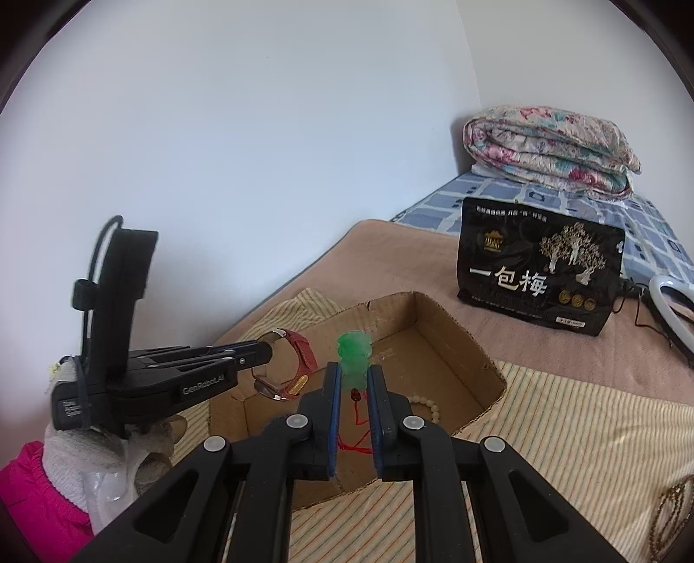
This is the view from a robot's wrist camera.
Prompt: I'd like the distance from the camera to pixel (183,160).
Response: 29.0 centimetres

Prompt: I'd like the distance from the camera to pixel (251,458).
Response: 6.2 centimetres

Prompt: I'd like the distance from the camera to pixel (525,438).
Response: 19.2 centimetres

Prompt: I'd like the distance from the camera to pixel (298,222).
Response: 48.6 centimetres

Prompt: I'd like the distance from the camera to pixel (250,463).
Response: 6.0 centimetres

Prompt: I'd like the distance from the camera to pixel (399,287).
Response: 42.0 centimetres

